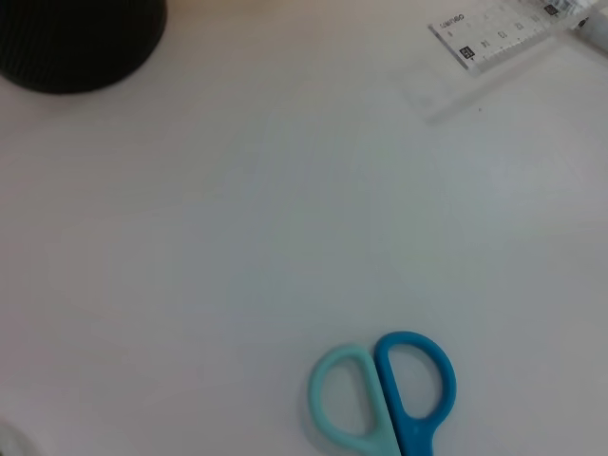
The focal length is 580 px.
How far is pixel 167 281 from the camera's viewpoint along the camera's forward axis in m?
0.214

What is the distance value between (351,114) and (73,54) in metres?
0.109

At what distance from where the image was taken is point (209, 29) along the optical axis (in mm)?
249

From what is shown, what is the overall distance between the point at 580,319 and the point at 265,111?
147 millimetres

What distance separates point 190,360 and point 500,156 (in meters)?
0.147

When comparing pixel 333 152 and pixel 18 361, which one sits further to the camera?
pixel 333 152

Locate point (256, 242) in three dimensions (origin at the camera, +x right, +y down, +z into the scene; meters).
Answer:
(-0.016, 0.005, 0.221)

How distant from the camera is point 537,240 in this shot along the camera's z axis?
0.751ft

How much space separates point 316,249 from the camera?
0.222 m

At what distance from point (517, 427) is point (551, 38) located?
6.57 inches

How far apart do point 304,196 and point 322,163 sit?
0.016 meters

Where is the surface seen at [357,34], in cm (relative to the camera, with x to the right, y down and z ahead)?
(2.6, -8.5, 25.3)

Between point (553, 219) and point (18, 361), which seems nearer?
point (18, 361)

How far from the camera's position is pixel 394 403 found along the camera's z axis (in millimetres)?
203

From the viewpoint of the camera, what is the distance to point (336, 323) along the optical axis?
21.4 cm

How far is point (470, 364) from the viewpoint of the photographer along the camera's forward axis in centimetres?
21.3

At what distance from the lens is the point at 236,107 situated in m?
0.238

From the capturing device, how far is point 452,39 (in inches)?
9.24

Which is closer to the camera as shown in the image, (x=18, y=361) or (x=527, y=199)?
(x=18, y=361)

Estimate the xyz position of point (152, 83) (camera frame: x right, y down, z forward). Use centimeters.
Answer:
(-6.0, -6.1, 23.9)
